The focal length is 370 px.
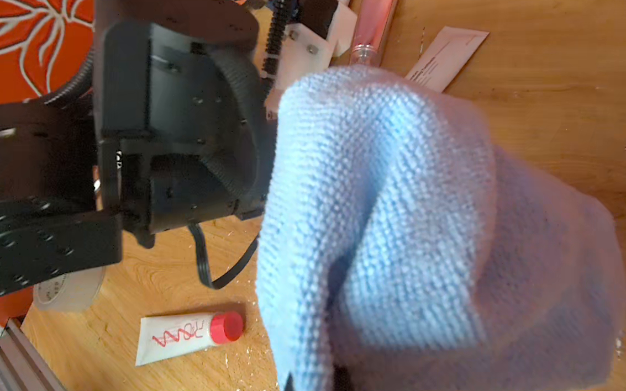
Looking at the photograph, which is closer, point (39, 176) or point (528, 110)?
point (39, 176)

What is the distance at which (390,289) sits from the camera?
0.263 feet

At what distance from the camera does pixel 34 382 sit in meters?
0.556

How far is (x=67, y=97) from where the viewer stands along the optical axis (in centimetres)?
20.6

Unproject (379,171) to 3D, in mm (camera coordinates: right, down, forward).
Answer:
(15, -5, 82)

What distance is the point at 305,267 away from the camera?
0.078m

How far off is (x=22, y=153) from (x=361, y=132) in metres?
0.177

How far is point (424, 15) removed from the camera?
396mm

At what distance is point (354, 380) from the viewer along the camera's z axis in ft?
0.279

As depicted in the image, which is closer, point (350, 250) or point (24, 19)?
point (350, 250)

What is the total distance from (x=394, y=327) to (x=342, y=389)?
17 mm

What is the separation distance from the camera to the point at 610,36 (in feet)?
0.957

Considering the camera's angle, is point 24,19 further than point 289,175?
Yes

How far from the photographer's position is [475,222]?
0.269ft

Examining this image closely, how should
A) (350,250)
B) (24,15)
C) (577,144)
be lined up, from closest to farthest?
(350,250), (577,144), (24,15)

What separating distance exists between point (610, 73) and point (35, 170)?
39.1 cm

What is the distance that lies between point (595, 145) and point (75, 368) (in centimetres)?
63.3

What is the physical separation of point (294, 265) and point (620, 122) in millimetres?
313

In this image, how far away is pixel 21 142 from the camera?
18.1 centimetres

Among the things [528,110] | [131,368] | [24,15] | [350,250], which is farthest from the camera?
[24,15]

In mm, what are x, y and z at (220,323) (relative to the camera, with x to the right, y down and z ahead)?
(-90, 115, 375)

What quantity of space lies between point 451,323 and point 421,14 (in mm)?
392

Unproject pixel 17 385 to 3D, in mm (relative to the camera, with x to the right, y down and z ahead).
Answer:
(-433, 258, 576)
